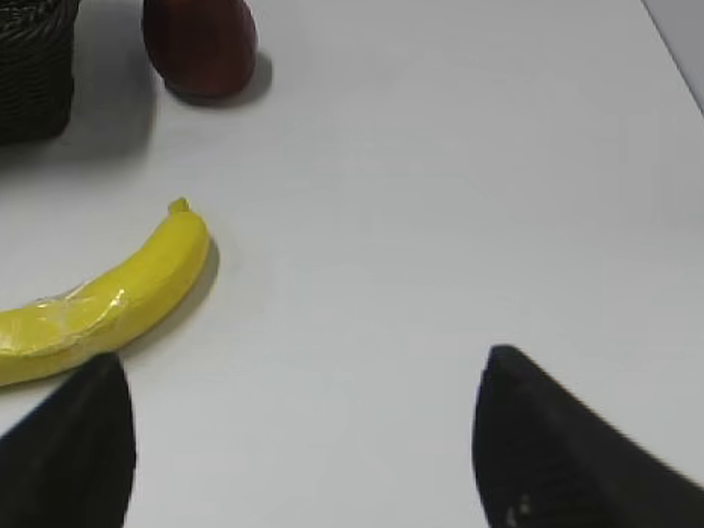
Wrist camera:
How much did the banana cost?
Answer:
Can't tell from the photo.
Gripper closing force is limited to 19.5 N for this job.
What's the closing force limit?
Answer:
19.5 N
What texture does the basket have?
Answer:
A woven texture.
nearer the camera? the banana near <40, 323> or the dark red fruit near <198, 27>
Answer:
the banana
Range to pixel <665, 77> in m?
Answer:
0.515 meters
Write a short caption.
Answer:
A banana, a dark red fruit-like object and part of a dark woven basket sit on a pale surface in front of a black gripper.
